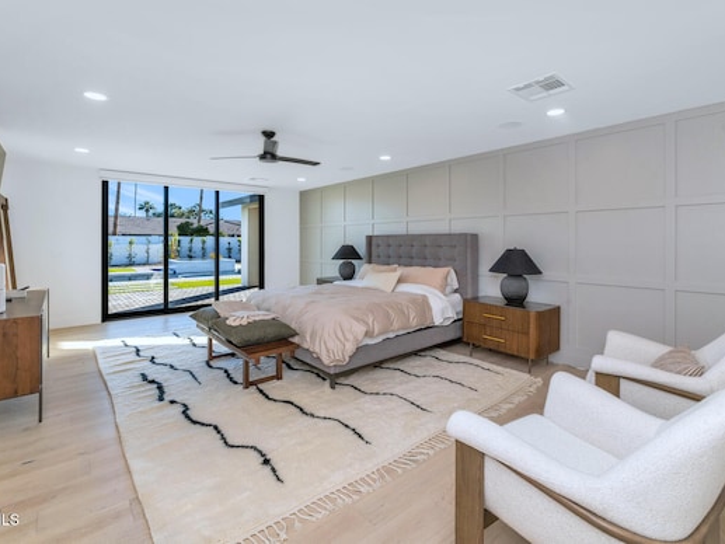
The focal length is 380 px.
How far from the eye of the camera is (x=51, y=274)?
5691 millimetres

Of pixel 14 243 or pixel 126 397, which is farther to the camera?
pixel 14 243

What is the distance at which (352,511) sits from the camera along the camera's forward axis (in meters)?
1.87

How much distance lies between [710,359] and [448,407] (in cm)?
168

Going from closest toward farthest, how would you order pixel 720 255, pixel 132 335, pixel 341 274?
pixel 720 255 → pixel 132 335 → pixel 341 274

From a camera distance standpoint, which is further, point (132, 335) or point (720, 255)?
point (132, 335)

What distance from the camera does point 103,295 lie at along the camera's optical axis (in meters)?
6.18

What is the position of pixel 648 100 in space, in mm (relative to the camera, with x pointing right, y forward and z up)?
(2313, 2967, 1387)

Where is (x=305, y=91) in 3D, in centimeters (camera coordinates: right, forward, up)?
(-44, 294, 139)

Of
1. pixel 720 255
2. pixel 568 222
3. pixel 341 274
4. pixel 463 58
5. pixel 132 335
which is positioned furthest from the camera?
pixel 341 274

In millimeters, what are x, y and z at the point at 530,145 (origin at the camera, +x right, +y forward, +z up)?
(1907, 4201, 1435)

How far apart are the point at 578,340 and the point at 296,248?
5.82 metres

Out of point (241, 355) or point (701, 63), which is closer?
point (701, 63)

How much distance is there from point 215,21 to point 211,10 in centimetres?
10

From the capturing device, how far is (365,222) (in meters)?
6.53

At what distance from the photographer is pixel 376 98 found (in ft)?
10.0

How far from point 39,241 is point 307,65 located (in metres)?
5.34

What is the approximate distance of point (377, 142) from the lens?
4285 millimetres

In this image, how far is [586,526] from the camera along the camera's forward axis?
115 centimetres

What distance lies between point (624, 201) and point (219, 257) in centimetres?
654

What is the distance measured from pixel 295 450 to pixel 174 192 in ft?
19.4

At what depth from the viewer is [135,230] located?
6.60 metres

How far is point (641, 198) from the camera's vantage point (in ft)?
11.2
